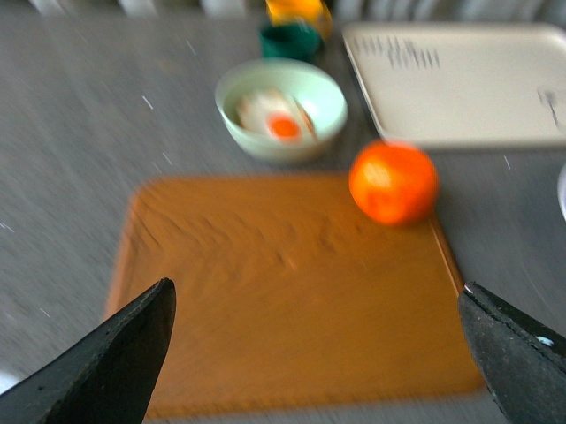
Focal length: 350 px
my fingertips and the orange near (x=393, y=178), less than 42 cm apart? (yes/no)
Yes
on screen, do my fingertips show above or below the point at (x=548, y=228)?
Below
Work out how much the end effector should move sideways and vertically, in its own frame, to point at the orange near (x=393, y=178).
Right: 8.2 cm / down: 4.7 cm
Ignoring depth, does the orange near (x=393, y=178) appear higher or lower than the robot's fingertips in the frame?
Higher
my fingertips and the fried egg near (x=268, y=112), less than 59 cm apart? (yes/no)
Yes
